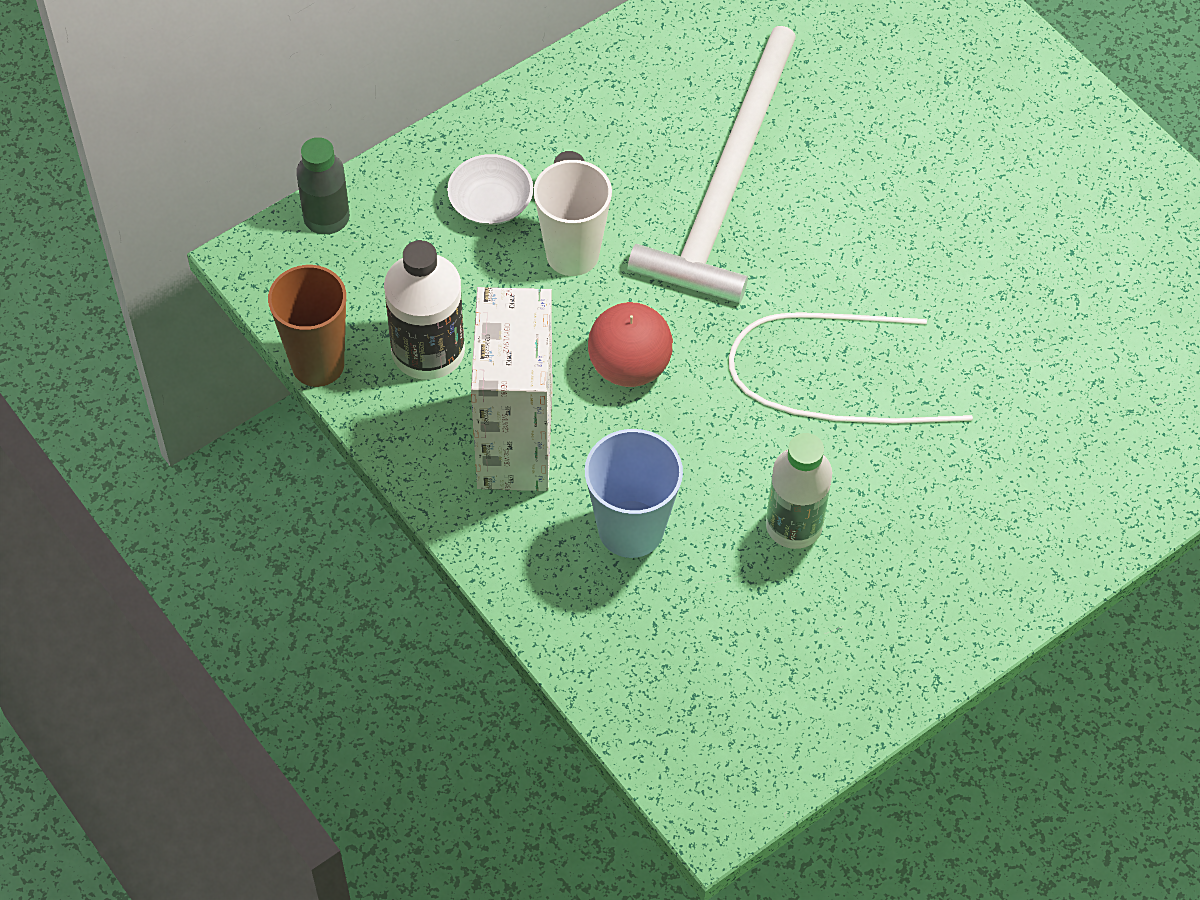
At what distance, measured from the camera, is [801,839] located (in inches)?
107.98

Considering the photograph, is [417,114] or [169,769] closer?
[169,769]

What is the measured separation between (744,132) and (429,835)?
0.861m

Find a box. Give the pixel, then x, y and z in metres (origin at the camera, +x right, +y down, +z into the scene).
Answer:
(512, 388), at (-0.073, -0.051, 2.094)

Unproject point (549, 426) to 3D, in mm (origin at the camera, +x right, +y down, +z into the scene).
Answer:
(-45, -21, 2216)

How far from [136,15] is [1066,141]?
2.958 feet

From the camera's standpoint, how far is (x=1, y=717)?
9.210ft

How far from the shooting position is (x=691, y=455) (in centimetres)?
225.8

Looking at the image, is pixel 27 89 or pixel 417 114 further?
pixel 27 89

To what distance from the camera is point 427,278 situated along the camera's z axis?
2193 mm

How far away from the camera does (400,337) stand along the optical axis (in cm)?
224.9

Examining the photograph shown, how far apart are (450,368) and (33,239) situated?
40.93 inches

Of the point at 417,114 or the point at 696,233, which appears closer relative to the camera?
the point at 696,233

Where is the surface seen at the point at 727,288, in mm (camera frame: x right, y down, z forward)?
(118, -150, 2325)

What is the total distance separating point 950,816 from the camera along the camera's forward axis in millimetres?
2758

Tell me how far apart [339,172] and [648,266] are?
11.80 inches

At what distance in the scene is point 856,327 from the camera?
2331 mm

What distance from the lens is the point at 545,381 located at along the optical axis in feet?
6.882
